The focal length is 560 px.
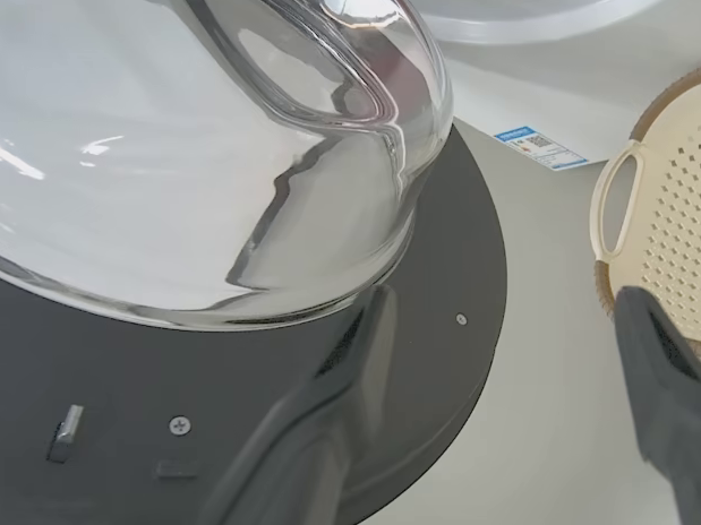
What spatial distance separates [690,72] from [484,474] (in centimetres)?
50.4

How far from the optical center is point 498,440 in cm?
66.1

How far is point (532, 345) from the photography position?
2.175 ft

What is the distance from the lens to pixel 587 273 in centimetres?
60.9

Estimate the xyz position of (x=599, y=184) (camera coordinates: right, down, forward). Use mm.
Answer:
(206, -63, 431)

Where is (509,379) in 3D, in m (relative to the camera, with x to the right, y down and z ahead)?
(0.193, 0.146, 0.674)

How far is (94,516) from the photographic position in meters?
0.196

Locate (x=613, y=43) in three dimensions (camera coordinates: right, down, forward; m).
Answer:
(0.210, -0.179, 0.407)

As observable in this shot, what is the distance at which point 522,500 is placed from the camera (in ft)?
1.965

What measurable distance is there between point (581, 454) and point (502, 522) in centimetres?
13.0

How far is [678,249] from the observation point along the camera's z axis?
0.449 m

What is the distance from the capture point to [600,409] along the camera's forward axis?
544 mm

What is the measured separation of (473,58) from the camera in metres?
0.511

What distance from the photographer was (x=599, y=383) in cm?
55.4
